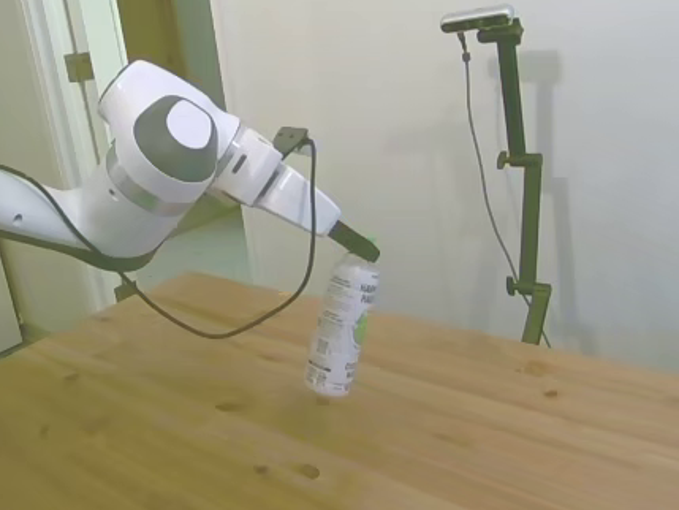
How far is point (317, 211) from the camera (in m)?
0.62
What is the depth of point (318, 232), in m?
0.63
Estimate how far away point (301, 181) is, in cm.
62.1
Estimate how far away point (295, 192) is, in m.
0.62
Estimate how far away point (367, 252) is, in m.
0.73
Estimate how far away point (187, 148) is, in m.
0.56
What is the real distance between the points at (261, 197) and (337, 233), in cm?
12.3
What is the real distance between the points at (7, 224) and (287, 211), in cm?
25.9
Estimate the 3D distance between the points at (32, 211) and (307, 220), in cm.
26.0
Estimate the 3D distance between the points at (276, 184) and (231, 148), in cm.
6.7
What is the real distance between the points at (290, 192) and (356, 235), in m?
0.14
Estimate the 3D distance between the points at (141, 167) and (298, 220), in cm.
16.5
